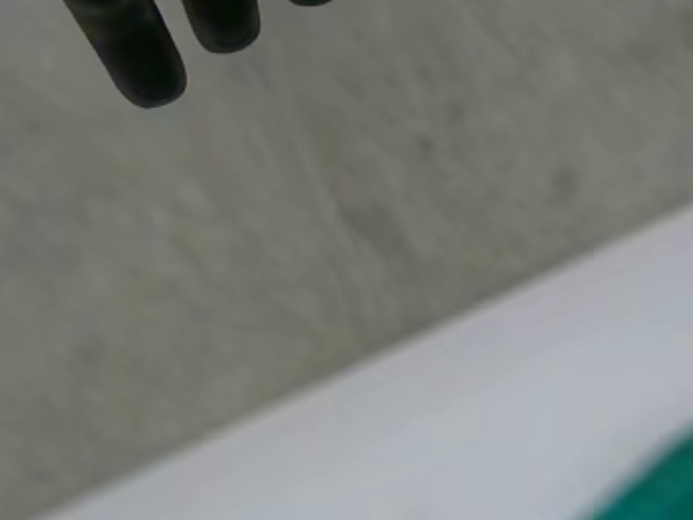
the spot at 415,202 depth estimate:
67.5 cm
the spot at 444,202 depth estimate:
68.1 cm
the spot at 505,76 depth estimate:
68.5 cm
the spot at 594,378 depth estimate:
43.9 cm
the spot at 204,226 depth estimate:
63.7 cm
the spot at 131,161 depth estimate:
62.1 cm
